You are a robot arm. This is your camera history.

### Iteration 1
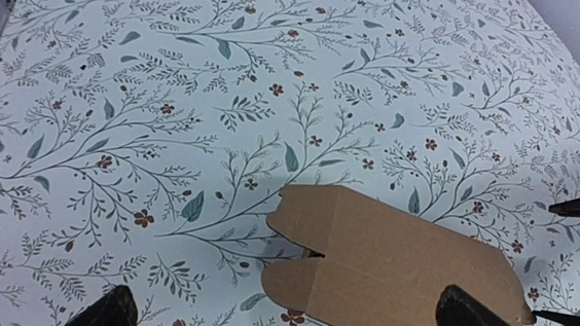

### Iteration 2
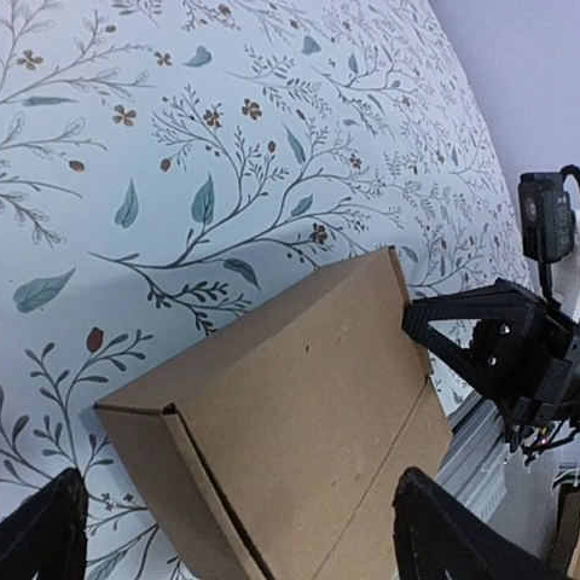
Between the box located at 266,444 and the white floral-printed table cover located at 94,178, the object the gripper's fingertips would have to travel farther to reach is the white floral-printed table cover.
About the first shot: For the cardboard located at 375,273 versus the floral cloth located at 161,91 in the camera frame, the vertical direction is down.
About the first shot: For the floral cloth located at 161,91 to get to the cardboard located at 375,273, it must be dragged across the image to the right.
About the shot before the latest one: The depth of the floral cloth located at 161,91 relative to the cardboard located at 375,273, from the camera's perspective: farther.
